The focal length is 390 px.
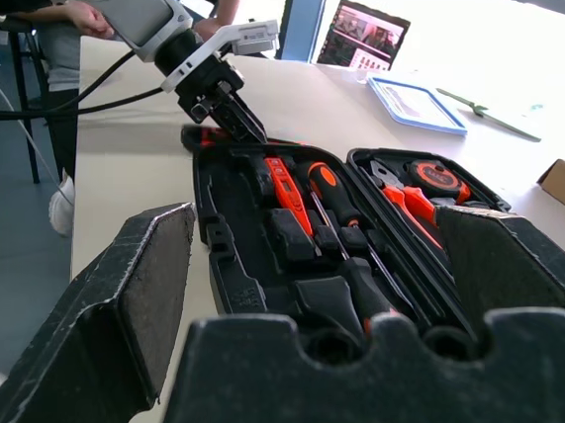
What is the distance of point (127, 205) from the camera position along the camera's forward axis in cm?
29.2

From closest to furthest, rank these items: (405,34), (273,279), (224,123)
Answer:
(273,279) → (224,123) → (405,34)

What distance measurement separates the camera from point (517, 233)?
0.234 ft

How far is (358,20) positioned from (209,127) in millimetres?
824

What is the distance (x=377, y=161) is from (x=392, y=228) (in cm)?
13.6

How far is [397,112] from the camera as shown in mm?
591

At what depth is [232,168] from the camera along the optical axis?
0.357 metres

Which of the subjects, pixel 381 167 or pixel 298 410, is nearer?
pixel 298 410

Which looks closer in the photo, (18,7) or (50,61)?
(18,7)

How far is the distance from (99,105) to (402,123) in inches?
16.22

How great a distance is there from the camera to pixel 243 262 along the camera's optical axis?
270 millimetres

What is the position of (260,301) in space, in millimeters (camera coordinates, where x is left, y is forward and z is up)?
(13, 226, -52)

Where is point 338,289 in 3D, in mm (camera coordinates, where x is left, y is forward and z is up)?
(-35, 243, -48)

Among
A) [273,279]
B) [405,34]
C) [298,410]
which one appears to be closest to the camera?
[298,410]

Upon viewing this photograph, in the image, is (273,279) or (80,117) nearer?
(273,279)

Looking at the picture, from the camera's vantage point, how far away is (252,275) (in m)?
0.262

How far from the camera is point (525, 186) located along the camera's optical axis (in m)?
0.519

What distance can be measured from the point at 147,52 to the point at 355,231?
23.5 centimetres

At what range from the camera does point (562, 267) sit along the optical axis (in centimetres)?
6.2

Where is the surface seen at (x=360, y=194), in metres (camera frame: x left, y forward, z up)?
(-0.068, 0.340, 0.016)

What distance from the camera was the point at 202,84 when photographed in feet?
1.129

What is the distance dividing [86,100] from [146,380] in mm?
406

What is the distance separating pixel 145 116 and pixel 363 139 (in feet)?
0.834
